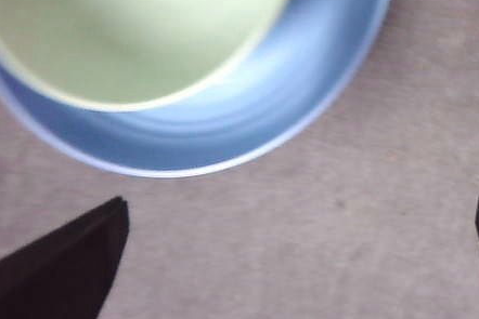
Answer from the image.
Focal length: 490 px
Please estimate how far the blue plate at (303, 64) lies ahead of the gripper tips along its pointing axis.

approximately 10.9 centimeters

Find the gripper-frame vertical offset from the pointing axis to the blue plate.

up: 0.4 centimeters

